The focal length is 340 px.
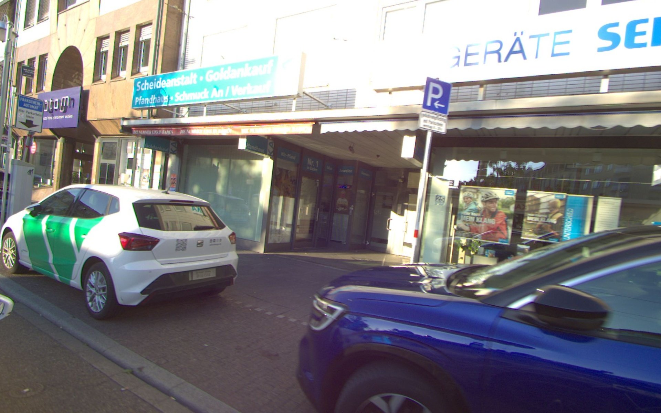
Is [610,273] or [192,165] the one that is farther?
[192,165]

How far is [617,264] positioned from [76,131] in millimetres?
20028

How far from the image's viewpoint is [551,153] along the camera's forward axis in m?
6.53

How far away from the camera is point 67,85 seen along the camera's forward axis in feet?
50.8

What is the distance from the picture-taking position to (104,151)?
13487mm

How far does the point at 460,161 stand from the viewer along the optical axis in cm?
838

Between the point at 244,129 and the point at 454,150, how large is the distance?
4526 mm

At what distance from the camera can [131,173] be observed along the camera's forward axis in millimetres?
12860

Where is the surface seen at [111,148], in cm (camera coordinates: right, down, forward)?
(-861, -251, 1323)

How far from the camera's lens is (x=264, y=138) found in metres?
8.90

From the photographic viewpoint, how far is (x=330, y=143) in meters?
8.64

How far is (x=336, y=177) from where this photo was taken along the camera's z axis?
38.0 ft

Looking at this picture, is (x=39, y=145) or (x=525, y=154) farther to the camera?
(x=39, y=145)

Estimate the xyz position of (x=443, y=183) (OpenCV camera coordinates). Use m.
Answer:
(2.22, -0.61, 6.73)

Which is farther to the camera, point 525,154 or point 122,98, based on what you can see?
point 122,98

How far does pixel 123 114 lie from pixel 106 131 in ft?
6.42

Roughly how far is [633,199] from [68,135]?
842 inches

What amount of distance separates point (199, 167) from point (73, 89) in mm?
10022

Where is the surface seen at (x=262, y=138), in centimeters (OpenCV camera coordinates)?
(-171, -183, 837)

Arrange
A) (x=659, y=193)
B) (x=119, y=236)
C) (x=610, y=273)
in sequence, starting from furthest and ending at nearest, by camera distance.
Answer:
(x=659, y=193) > (x=119, y=236) > (x=610, y=273)

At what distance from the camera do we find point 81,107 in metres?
13.0

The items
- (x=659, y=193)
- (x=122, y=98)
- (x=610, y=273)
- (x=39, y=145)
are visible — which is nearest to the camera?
(x=610, y=273)

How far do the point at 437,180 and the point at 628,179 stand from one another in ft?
17.3
